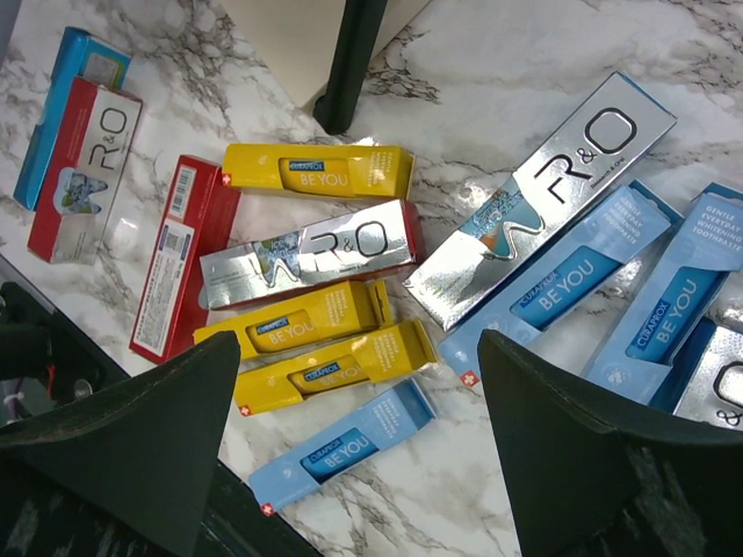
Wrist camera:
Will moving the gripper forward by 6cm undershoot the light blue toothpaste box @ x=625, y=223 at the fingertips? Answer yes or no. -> yes
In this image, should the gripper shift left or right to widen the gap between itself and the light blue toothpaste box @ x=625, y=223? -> left
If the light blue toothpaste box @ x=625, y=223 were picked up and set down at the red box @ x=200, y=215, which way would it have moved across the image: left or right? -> left
